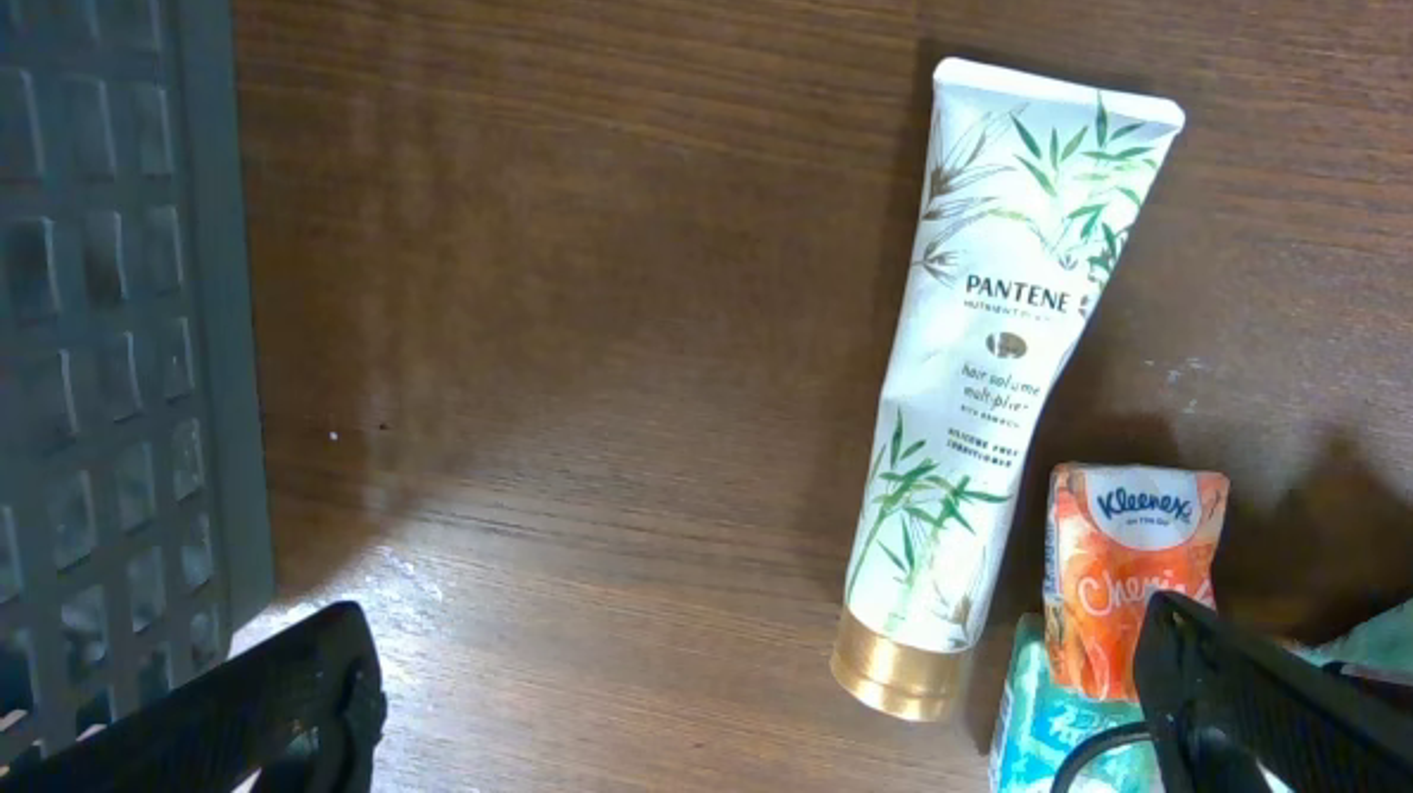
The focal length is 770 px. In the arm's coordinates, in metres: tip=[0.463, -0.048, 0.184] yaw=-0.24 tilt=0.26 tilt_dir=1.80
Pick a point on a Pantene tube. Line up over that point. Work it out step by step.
Pantene tube: at (1048, 148)
Spot straight below the gripper: (823, 346)
Offset right in the image ≈ 0.068 m
Offset up in the image ≈ 0.068 m
Image right, in the arm's axes = (cos(yaw), sin(yaw)) = (cos(-0.24), sin(-0.24)) = (0.971, -0.238)
Image up, in the arm's axes = (-sin(yaw), cos(yaw)) = (0.238, 0.971)
Move = offset right × image right + offset up × image up = 0.068 × (0.971, -0.238) + 0.068 × (0.238, 0.971) = (0.082, 0.050) m
New position = tip + move = (0.463, -0.048) + (0.082, 0.050) = (0.545, 0.002) m
Length of the move = √(0.082² + 0.050²) = 0.096 m
Already lined up (within 0.02 m)? 0.096 ≥ 0.02, so no
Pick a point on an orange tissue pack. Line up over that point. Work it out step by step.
Orange tissue pack: at (1136, 516)
Spot straight below the gripper: (823, 346)
Offset right in the image ≈ 0.104 m
Offset up in the image ≈ -0.047 m
Image right, in the arm's axes = (cos(yaw), sin(yaw)) = (cos(-0.24), sin(-0.24)) = (0.971, -0.238)
Image up, in the arm's axes = (-sin(yaw), cos(yaw)) = (0.238, 0.971)
Move = offset right × image right + offset up × image up = 0.104 × (0.971, -0.238) + (-0.047) × (0.238, 0.971) = (0.090, -0.070) m
New position = tip + move = (0.463, -0.048) + (0.090, -0.070) = (0.553, -0.118) m
Length of the move = √(0.090² + (-0.070)²) = 0.114 m
Already lined up (within 0.02 m)? 0.114 ≥ 0.02, so no
